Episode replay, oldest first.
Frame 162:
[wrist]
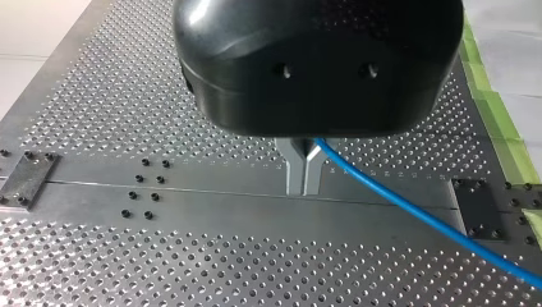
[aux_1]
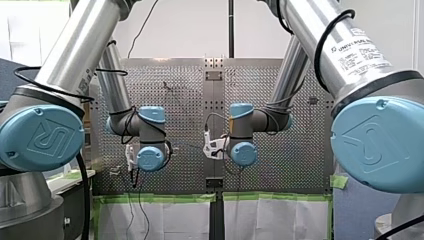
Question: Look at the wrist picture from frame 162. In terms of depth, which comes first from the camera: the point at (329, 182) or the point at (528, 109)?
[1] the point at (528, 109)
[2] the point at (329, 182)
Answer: 2

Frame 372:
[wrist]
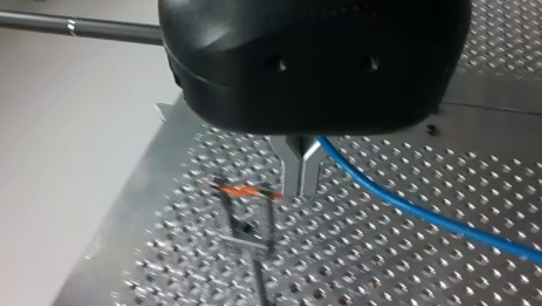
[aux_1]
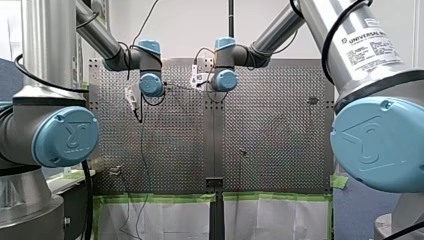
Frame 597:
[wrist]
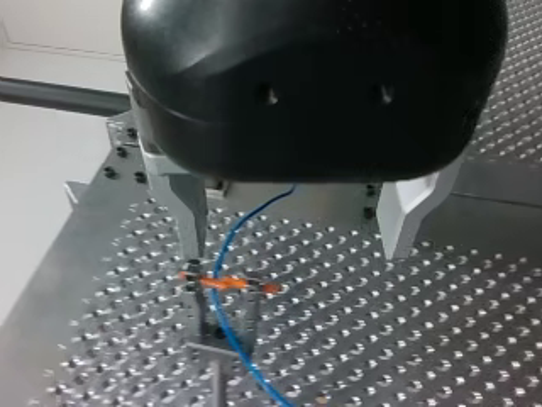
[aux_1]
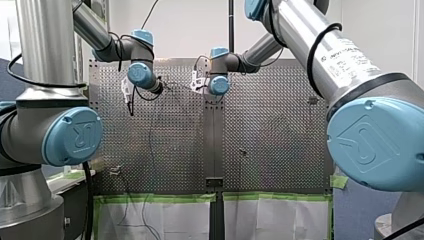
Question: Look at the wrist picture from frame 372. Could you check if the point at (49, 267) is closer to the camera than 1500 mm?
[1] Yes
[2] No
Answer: 1

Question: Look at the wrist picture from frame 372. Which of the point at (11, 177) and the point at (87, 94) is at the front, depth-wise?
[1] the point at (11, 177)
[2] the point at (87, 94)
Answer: 1

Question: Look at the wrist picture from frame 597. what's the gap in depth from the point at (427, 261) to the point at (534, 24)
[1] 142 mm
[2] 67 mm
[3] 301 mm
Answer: 3

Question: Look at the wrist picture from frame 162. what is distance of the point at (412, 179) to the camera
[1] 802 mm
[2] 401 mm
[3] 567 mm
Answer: 3

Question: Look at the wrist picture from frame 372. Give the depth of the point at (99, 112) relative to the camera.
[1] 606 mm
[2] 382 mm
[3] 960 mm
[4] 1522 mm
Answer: 4

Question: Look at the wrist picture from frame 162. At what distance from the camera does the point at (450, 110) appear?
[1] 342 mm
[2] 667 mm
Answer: 2

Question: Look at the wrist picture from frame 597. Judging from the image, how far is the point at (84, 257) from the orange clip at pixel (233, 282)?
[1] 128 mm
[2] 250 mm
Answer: 2

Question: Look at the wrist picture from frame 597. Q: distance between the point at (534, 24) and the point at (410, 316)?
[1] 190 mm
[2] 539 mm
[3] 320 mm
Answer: 2

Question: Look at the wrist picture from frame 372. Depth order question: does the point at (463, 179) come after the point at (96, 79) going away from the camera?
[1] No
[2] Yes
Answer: 1

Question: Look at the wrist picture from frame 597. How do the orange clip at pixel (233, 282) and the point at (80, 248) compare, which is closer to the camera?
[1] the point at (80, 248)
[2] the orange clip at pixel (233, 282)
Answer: 2

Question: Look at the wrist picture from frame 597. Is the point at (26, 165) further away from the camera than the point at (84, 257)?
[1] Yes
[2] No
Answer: 1

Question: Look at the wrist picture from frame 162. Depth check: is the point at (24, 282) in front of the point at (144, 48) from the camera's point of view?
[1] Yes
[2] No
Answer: 1

